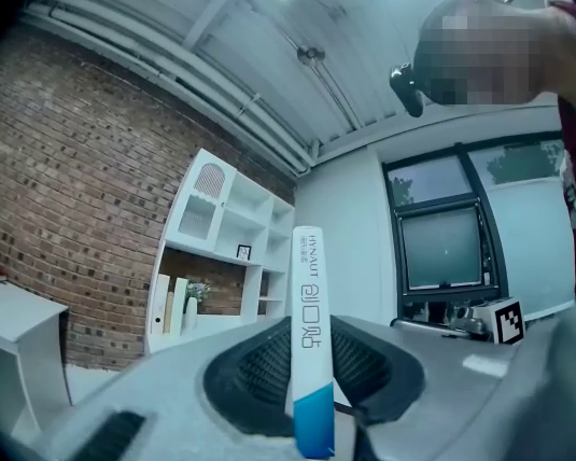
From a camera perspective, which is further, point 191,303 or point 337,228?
point 337,228

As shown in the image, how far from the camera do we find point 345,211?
1609 millimetres

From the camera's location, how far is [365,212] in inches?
57.18

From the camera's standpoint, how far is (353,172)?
5.604 ft

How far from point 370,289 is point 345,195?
100.5cm

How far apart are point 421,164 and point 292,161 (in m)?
1.524

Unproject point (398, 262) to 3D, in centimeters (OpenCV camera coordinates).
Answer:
(101.6, 28.6, 127.6)

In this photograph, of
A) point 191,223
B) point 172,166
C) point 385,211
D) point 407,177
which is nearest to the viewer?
point 191,223

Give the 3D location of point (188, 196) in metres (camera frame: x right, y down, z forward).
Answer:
(-0.604, -0.210, 0.918)

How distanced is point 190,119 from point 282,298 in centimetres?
185.2

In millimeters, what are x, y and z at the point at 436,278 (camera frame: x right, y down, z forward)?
(1356, 429, 1103)

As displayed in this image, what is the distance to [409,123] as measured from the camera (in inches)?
49.21

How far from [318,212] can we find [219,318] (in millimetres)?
1446

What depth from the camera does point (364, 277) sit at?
1256 millimetres

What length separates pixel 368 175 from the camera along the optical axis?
1.567 m

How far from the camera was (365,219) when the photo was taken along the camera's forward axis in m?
1.433

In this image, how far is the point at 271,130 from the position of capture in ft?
5.227

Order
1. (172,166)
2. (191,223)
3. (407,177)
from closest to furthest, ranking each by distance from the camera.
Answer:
(191,223) → (172,166) → (407,177)

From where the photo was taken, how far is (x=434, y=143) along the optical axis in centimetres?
128.7

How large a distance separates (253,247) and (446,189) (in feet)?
6.608

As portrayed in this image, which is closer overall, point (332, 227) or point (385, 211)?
point (385, 211)

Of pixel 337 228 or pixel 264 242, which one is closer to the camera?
pixel 264 242

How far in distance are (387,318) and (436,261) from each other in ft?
2.487
